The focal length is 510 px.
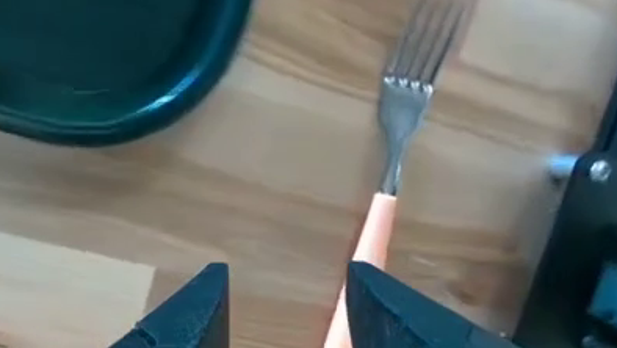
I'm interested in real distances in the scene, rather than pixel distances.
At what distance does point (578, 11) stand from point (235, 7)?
6.97 inches

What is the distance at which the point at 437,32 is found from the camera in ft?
0.830

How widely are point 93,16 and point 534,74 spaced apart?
0.699ft

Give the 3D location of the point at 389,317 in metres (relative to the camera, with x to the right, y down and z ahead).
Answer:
(0.013, 0.023, 0.083)

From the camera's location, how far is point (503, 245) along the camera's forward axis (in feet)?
0.911

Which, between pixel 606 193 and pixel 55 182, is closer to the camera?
pixel 55 182

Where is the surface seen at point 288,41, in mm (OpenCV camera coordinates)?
(-10, -60, 233)

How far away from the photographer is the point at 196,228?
0.757 feet

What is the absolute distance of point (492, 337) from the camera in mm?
75

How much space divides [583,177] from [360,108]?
0.110m

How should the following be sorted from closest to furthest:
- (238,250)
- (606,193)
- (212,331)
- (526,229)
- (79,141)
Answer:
(212,331) < (79,141) < (238,250) < (606,193) < (526,229)

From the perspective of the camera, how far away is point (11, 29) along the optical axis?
19.8cm

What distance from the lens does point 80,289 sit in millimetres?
218

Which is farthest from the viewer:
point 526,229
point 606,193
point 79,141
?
point 526,229

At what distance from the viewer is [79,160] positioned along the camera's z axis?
212mm

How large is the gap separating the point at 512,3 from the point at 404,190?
0.104 m

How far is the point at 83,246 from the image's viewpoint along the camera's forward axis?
21.7cm

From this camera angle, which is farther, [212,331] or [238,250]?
[238,250]

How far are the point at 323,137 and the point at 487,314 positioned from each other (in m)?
0.133

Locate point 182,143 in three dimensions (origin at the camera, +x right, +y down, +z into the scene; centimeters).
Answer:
(-5.7, -1.4, 22.4)

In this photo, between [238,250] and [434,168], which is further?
[434,168]

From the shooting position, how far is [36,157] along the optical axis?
0.679 ft

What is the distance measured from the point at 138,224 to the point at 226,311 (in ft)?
0.493
